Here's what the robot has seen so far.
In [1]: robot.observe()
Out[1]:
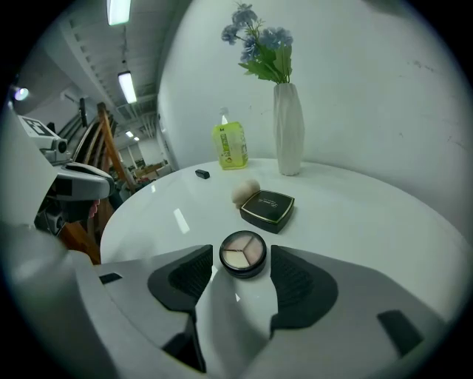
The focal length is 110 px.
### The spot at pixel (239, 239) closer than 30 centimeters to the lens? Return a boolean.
true

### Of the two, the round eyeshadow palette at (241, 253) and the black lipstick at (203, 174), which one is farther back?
the black lipstick

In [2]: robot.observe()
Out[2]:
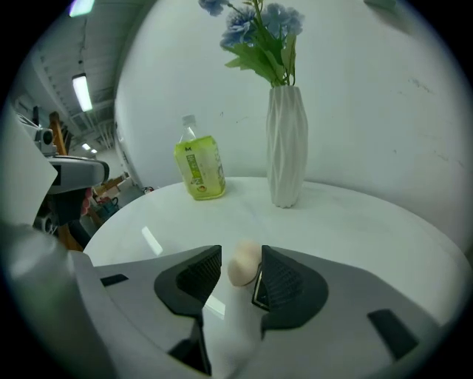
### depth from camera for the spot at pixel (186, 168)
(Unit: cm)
24.3 centimeters

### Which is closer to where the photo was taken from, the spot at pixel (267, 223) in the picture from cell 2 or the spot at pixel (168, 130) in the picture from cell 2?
the spot at pixel (267, 223) in the picture from cell 2

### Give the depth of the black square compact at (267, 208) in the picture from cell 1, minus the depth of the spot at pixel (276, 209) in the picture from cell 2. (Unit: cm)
-7.0 centimeters

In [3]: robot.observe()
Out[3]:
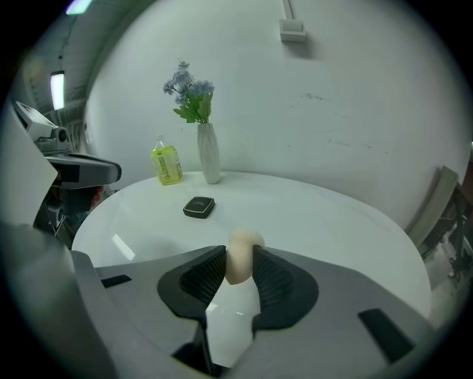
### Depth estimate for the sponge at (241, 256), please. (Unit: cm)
10.9 centimeters

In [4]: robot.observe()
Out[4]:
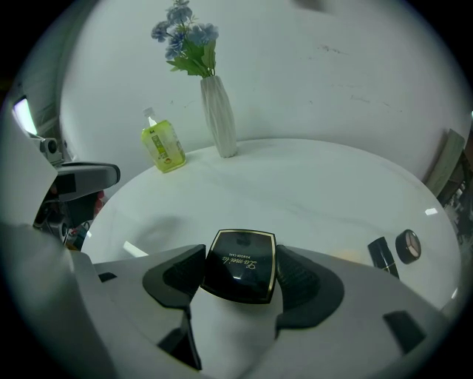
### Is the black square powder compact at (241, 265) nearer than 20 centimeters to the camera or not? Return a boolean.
true

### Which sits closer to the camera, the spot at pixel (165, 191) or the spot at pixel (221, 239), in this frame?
the spot at pixel (221, 239)

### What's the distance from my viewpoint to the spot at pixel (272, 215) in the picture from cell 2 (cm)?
21.5 centimeters

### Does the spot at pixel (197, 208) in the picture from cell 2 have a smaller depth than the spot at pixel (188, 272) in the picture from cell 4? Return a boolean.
false

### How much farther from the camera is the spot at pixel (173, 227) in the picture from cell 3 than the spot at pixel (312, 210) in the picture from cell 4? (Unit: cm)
9.3 centimeters

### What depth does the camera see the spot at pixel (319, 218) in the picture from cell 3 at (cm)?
24.6 centimeters

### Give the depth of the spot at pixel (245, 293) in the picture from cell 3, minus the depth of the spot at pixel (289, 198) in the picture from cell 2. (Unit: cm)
-7.4 centimeters

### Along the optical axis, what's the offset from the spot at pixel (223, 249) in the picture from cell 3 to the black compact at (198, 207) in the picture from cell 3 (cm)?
16.8 centimeters

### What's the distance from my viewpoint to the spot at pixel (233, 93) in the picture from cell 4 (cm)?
30.8 centimeters

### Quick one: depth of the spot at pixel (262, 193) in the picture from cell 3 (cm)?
35.4 centimeters

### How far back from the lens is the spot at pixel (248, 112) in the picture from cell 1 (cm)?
44.0 centimeters

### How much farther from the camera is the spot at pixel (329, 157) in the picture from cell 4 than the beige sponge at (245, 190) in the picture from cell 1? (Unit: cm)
5.3 centimeters

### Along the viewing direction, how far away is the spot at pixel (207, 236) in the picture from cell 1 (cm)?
15.5 centimeters

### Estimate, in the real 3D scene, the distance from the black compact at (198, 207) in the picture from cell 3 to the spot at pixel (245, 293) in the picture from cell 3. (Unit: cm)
21.0 centimeters

